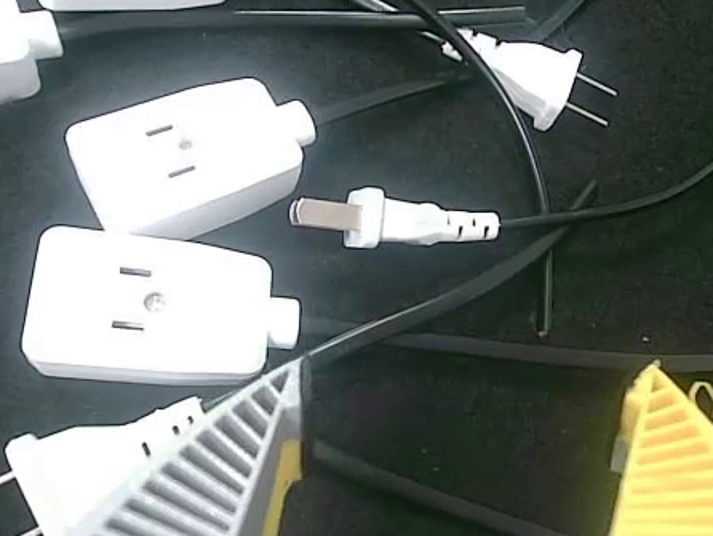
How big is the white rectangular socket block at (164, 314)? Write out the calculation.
Actual span ≈ 5.6 cm
Edges: (29, 297), (297, 331)
Span in the image = √((297 - 29)² + (331 - 297)²) = 270 px
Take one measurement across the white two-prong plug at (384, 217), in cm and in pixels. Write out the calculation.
Actual span ≈ 5.3 cm
Edges: (291, 217), (497, 217)
Span in the image = 497 - 291 = 206 px
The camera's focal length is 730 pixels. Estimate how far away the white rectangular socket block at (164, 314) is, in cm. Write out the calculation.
Depth = focal length × actual span / span in the image = 730 × 5.6 / 270 = 15.1 cm
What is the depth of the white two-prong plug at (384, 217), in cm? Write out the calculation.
Depth = focal length × actual span / span in the image = 730 × 5.3 / 206 = 18.8 cm
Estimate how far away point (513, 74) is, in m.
0.207
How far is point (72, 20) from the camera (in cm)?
19.1
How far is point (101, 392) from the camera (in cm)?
16.6
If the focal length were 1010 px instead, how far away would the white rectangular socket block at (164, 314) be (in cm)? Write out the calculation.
Depth = focal length × actual span / span in the image = 1010 × 5.6 / 270 = 20.9 cm
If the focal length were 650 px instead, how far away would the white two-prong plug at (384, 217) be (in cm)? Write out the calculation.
Depth = focal length × actual span / span in the image = 650 × 5.3 / 206 = 16.7 cm
